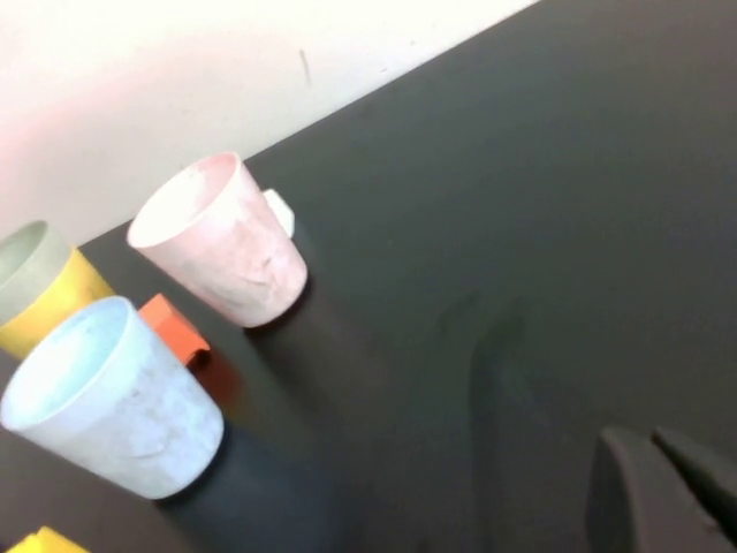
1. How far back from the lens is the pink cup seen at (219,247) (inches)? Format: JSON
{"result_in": 13.2}
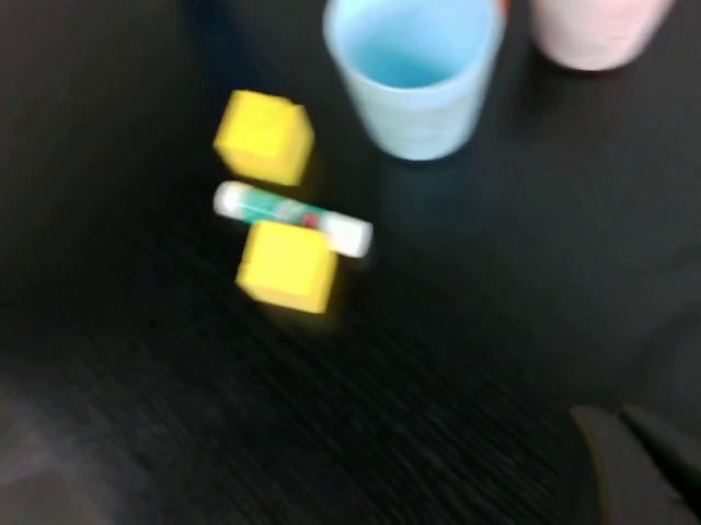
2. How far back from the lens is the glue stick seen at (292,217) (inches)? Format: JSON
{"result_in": 14.4}
